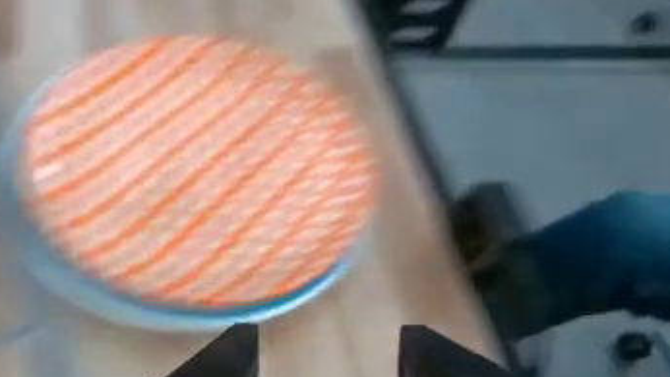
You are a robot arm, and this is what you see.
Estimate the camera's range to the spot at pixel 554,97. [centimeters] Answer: Estimated at 185.2 cm.
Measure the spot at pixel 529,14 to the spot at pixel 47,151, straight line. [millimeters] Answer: They're about 1965 mm apart.
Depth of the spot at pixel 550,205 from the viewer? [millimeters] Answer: 1577 mm.
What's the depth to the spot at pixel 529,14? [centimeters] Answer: Approximately 208.9 cm.
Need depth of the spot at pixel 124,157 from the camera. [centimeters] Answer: Roughly 37.7 cm from the viewpoint.
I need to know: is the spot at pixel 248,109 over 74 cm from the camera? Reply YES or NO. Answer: NO
